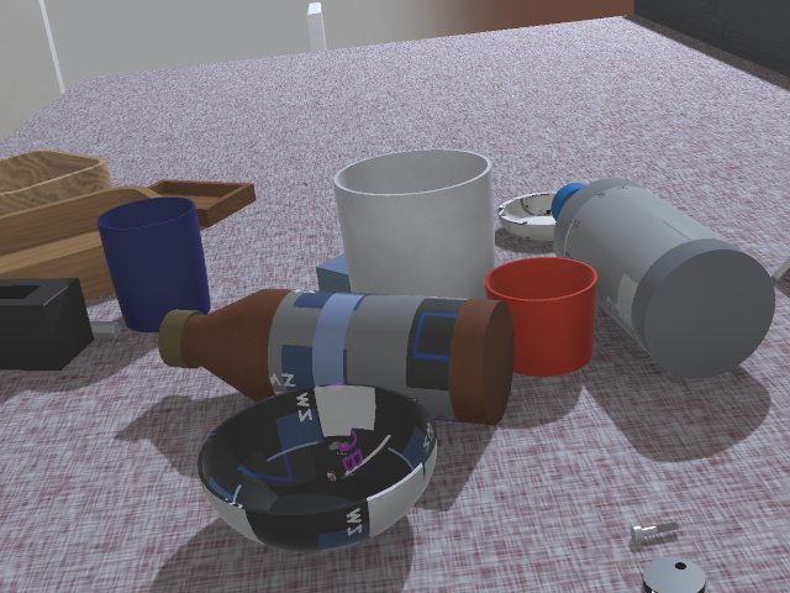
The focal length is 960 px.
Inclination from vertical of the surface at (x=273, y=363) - 12°
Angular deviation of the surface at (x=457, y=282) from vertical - 2°
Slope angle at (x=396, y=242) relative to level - 89°
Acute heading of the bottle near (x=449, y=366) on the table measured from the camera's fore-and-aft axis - 67°
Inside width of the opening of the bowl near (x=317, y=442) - 91 millimetres
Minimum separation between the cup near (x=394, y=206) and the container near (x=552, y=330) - 5 millimetres
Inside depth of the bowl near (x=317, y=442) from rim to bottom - 32 millimetres
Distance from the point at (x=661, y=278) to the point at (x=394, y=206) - 133 millimetres
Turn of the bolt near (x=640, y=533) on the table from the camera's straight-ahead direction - 82°
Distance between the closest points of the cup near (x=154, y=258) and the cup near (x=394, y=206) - 101 millimetres
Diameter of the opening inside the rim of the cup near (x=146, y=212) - 56 millimetres
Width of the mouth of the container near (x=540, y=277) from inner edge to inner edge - 54 millimetres
